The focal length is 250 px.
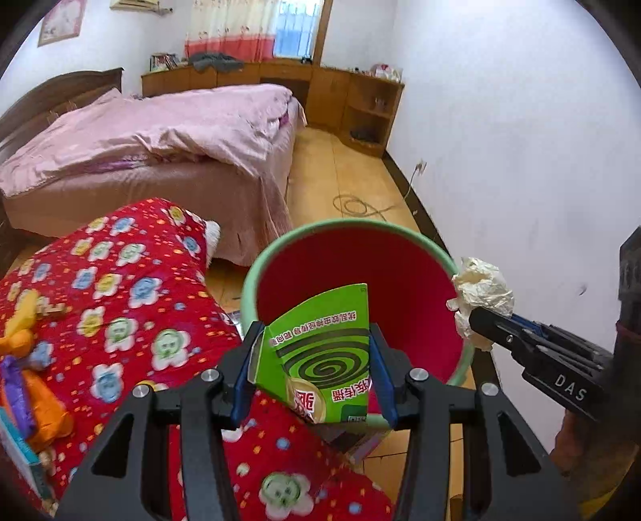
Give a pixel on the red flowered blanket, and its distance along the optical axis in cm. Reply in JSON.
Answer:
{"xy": [120, 289], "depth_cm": 19.9}

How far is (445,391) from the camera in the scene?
65 mm

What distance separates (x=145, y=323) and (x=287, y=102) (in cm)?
170.9

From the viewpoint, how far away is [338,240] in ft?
1.029

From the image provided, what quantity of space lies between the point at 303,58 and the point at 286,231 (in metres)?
2.694

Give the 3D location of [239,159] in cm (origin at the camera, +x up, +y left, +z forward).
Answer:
(29.8, 22.0, 62.4)

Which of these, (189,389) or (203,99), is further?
(203,99)

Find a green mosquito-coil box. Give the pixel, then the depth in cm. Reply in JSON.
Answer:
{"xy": [324, 353], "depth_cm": 10.7}

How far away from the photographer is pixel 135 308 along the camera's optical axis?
0.621 ft

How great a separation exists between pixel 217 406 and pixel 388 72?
100.10 inches

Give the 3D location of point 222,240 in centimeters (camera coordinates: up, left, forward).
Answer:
(8.2, 31.2, 76.3)

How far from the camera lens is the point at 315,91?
89.96 inches

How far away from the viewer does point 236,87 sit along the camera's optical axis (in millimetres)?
1587

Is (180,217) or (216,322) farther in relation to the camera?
(180,217)

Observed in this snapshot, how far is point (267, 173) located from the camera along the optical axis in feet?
2.252

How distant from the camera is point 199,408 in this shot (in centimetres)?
5.8

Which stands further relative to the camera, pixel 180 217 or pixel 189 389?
pixel 180 217

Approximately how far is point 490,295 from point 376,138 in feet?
8.263

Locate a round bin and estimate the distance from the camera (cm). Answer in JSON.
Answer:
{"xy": [421, 240], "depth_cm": 29.0}

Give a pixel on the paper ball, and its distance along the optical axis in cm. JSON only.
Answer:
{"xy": [482, 292], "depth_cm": 14.7}

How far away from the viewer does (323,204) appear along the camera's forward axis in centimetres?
143.3
